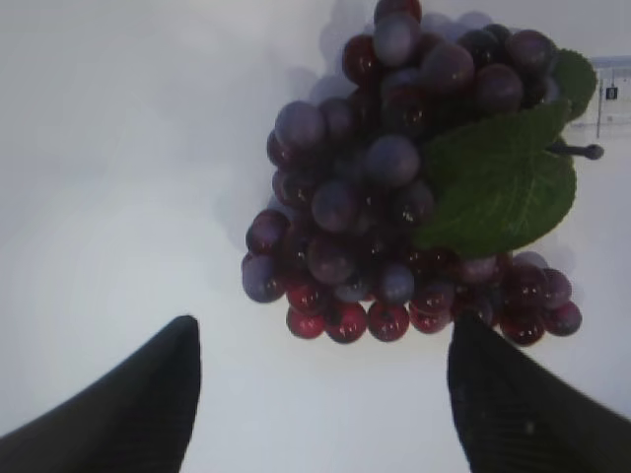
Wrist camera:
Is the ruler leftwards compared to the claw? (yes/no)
no

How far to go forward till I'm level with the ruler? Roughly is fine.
roughly 13 cm

